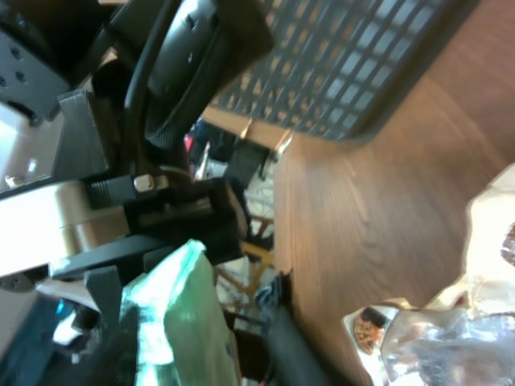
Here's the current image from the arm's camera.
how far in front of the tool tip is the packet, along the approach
0.098 m
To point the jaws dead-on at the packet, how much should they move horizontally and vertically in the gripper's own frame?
right by 0.175 m; down by 0.114 m
